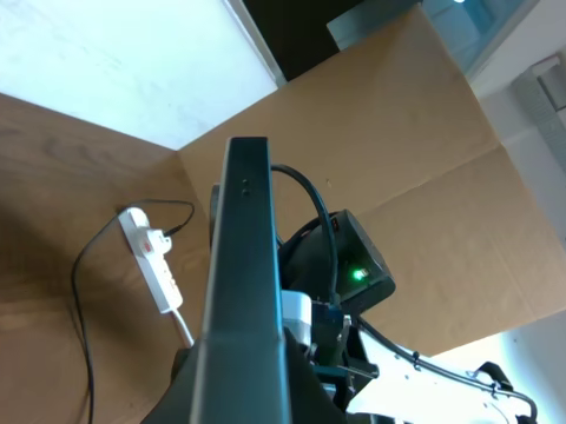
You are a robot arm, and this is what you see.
farther target (pixel (247, 113), the socket at (150, 252)): pixel (247, 113)
foreground pick, pixel (183, 278) vs pixel (513, 357): pixel (183, 278)
more distant: pixel (156, 275) or pixel (301, 164): pixel (301, 164)
pixel (199, 117) z distance from camera: 100.2 cm
pixel (555, 65) distance from viewpoint: 319.1 cm
point-to-point distance the socket at (150, 252)–pixel (513, 357): 389.0 cm
